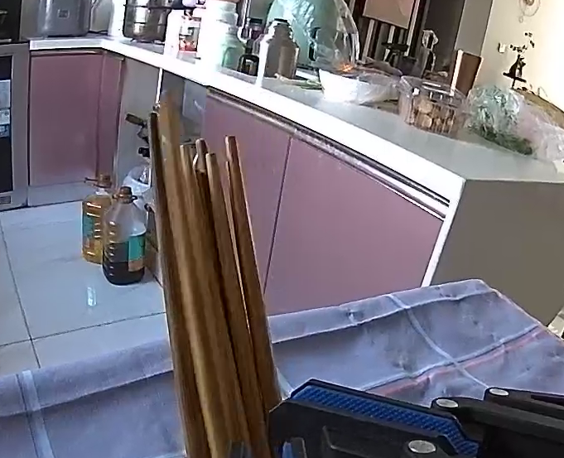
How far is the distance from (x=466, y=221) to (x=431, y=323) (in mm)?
315

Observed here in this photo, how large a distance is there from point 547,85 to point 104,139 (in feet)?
14.40

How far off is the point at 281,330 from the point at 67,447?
7.94 inches

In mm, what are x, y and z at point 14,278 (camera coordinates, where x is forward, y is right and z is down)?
(1676, -972, 148)

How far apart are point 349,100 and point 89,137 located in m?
1.55

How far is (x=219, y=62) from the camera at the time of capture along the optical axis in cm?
145.6

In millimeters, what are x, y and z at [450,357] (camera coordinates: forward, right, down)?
(443, 156, 114)

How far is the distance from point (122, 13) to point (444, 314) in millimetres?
1960

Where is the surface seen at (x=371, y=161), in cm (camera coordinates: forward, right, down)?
(86.0, 15.1, -11.8)

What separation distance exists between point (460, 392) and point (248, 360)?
0.915 ft

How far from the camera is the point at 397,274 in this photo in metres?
0.82

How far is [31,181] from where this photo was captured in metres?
2.17

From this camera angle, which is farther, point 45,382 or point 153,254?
point 153,254

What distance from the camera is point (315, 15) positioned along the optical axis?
157.4 centimetres

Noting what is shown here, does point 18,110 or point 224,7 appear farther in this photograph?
point 18,110

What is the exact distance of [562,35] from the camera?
4.43 meters

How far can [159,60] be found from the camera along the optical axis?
5.078 ft

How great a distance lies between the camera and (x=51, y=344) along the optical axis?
1.41 meters

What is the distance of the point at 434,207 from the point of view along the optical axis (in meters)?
0.75

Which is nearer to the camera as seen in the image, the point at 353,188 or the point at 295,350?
the point at 295,350

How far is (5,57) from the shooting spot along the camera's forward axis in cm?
186.1

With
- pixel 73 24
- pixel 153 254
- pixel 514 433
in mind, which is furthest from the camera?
pixel 73 24

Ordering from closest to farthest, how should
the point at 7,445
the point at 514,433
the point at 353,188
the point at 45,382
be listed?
the point at 514,433 → the point at 7,445 → the point at 45,382 → the point at 353,188
